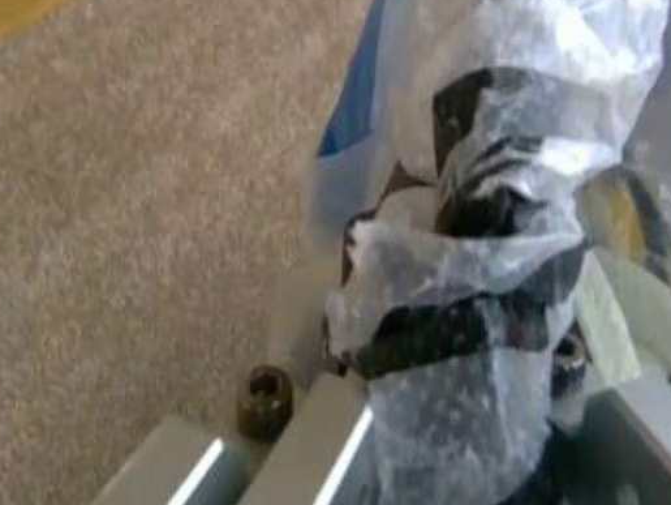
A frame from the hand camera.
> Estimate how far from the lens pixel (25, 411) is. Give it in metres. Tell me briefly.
Measured from the camera, pixel (25, 411) is 0.338 metres away.
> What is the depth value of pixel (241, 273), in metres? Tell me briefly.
Pixel (241, 273) has a depth from the camera of 0.399 metres.
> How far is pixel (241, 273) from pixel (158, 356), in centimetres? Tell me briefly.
Pixel (158, 356) lies at a distance from pixel (241, 273) of about 6.3 centimetres.
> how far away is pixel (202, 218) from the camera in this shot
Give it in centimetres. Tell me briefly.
The distance from the camera to pixel (202, 218) is 40.5 centimetres.
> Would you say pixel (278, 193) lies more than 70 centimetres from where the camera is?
no
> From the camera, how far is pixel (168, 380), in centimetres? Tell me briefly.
Pixel (168, 380) lies at roughly 36.5 centimetres from the camera.
